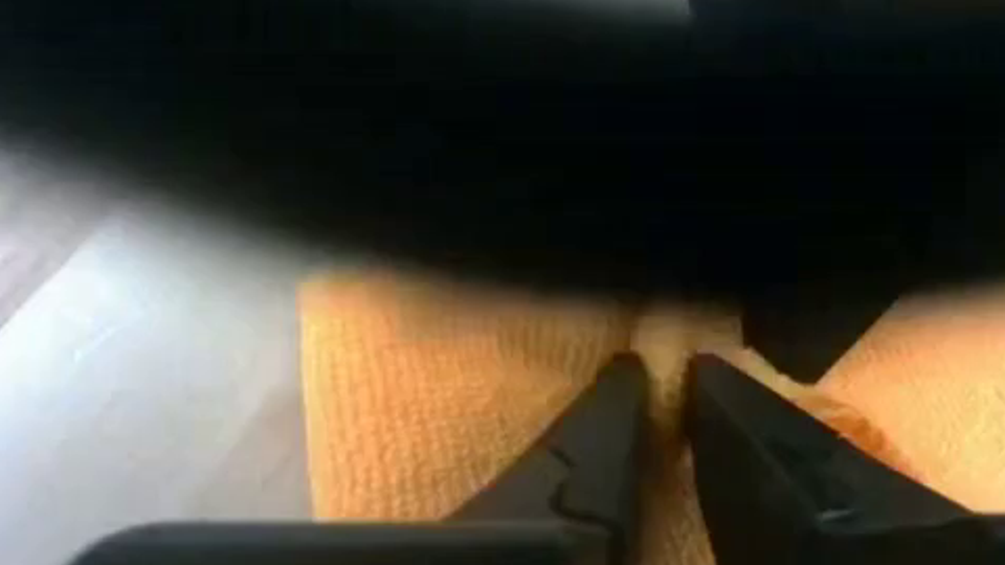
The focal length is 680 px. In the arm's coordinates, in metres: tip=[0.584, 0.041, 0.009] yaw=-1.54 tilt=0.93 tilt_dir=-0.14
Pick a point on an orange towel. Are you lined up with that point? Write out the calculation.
Orange towel: at (660, 331)
Spot straight below the gripper: (642, 403)
Gap right in the picture ≈ 0.001 m
Gap up in the picture ≈ 0.011 m
Picture right, in the arm's axes = (cos(yaw), sin(yaw)) = (cos(-1.54), sin(-1.54)) = (0.031, -1.000)
Picture up, in the arm's axes = (-sin(yaw), cos(yaw)) = (1.000, 0.031)
Move = gap right × picture right + gap up × picture up = 0.001 × (0.031, -1.000) + 0.011 × (1.000, 0.031) = (0.011, -0.001) m
New position = tip + move = (0.584, 0.041) + (0.011, -0.001) = (0.595, 0.040) m
Length of the move = √(0.011² + (-0.001)²) = 0.011 m
Lined up (within 0.02 m)? 0.011 < 0.02, so yes
